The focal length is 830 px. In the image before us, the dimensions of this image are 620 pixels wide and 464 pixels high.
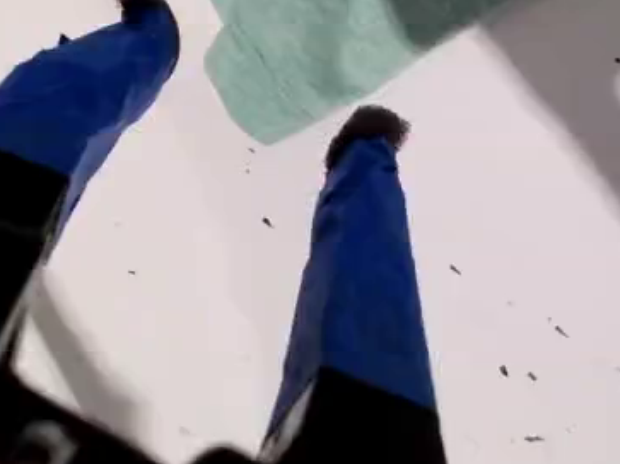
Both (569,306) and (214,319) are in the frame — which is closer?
(569,306)

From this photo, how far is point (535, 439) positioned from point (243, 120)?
139mm

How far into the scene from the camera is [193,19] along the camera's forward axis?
25.6cm

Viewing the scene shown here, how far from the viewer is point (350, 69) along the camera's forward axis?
23.4 cm

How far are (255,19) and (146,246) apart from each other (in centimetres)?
12.1

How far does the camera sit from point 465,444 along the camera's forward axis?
0.952 ft

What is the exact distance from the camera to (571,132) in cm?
21.1

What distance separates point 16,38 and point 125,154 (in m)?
0.059

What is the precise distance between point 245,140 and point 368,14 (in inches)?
2.69

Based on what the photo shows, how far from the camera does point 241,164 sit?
0.913 ft

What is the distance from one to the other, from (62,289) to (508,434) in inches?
8.09

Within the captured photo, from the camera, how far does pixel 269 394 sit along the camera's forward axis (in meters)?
0.337

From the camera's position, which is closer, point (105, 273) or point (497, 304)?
point (497, 304)

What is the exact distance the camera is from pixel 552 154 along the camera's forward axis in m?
0.217

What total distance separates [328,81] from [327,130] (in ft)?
0.057

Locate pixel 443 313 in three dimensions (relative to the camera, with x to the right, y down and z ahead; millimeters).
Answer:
(42, 26, 266)

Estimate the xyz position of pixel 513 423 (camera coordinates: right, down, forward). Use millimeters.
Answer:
(66, 62, 273)

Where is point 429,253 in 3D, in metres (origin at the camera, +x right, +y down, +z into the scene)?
(0.037, 0.007, 0.256)

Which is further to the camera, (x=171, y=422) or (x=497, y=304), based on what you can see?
(x=171, y=422)

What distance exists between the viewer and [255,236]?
0.293m

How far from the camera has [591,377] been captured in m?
0.246
